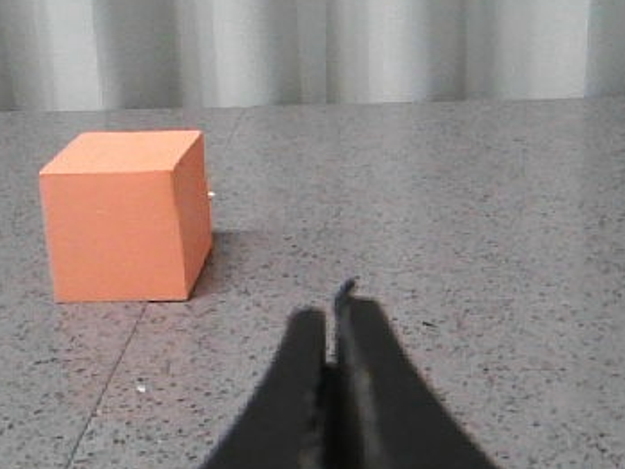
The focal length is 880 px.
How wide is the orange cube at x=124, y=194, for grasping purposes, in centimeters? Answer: 8.1 centimeters.
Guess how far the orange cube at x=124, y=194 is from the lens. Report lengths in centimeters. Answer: 38.2 centimeters.
